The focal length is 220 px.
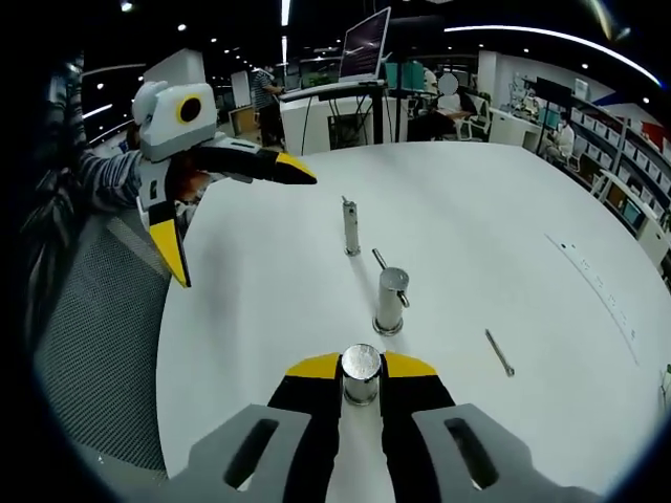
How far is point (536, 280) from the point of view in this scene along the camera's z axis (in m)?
0.202

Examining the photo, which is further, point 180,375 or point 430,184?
point 430,184

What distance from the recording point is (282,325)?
18.9cm

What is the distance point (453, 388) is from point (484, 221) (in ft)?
0.806

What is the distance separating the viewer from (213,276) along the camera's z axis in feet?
0.773

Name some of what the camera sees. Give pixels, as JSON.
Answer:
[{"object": "office chair", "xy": [94, 314]}]

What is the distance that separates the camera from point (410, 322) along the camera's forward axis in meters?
0.186

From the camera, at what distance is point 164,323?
0.608 feet

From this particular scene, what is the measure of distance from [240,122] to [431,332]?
520.3cm

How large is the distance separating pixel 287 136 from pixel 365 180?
162.7 cm

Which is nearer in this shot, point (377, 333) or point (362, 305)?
point (377, 333)

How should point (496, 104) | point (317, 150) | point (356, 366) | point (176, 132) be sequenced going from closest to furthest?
1. point (356, 366)
2. point (176, 132)
3. point (317, 150)
4. point (496, 104)

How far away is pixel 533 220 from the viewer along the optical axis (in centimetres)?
28.9

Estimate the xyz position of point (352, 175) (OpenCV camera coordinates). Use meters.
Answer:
(0.007, -0.152, 0.399)

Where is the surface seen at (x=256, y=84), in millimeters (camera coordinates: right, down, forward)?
(-1250, -2314, 2125)

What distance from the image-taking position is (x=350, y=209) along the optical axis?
207 mm

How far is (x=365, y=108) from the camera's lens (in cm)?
164.7
